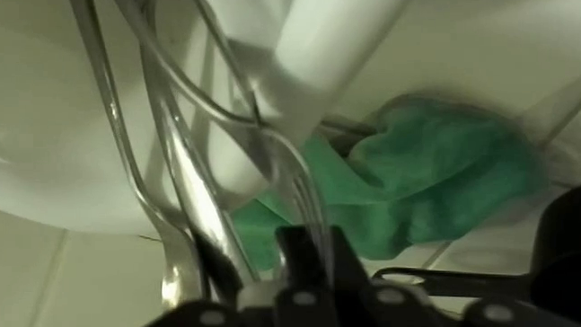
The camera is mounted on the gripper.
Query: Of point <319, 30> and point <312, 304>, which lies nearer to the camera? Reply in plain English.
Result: Of point <319, 30> and point <312, 304>, nearest the camera position is point <312, 304>.
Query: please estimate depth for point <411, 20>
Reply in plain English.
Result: Point <411, 20> lies at roughly 29 centimeters from the camera.
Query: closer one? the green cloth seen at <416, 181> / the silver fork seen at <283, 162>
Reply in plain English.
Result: Comparing the green cloth seen at <416, 181> and the silver fork seen at <283, 162>, the smaller distance from the camera belongs to the silver fork.
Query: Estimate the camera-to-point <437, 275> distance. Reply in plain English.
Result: Point <437, 275> appears at a camera distance of 36 centimeters.
